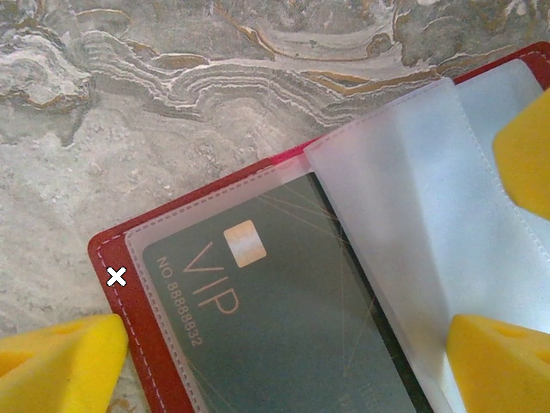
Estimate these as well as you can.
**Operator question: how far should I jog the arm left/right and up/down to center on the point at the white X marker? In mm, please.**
Left 48 mm; up 12 mm

